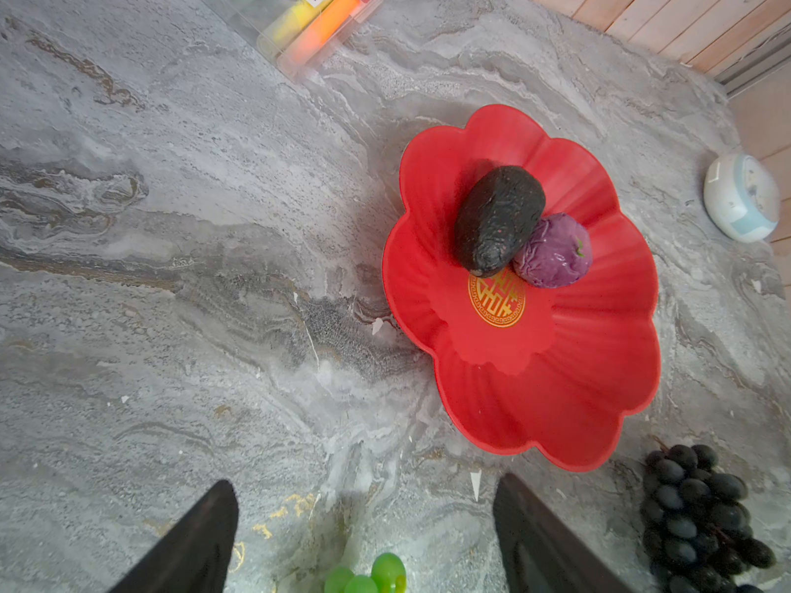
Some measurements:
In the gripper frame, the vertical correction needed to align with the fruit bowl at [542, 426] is 92 millimetres down.
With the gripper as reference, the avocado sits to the right.
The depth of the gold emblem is 280 millimetres.
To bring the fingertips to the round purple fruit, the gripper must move 140 millimetres right, 8 millimetres up and 176 millimetres forward.
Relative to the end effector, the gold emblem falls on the right.
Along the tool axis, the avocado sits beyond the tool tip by 168 millimetres.
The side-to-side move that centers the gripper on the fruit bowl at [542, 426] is 125 millimetres right.
